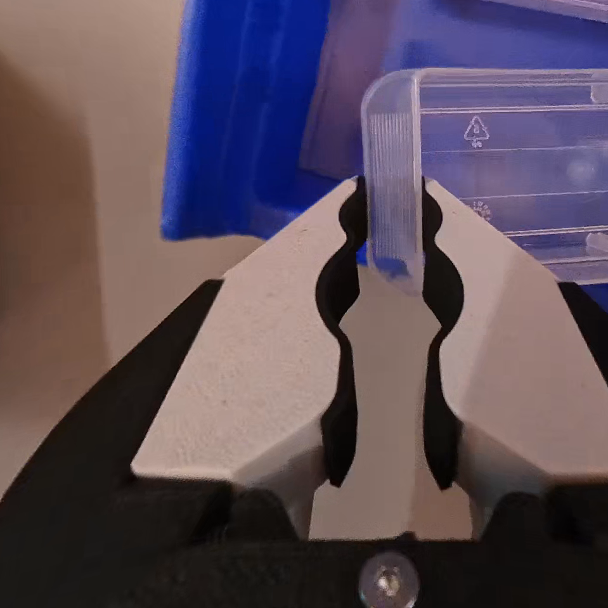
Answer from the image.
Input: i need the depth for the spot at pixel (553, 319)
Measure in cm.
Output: 8.1 centimeters
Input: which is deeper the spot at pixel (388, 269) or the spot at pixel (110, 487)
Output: the spot at pixel (388, 269)
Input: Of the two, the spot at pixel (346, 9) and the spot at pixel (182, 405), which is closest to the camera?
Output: the spot at pixel (182, 405)
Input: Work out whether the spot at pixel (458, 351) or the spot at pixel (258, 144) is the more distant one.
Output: the spot at pixel (258, 144)
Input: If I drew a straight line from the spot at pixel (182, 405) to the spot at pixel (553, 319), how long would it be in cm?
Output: 5.9 centimeters
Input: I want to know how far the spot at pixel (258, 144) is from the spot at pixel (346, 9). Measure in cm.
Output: 7.8 centimeters
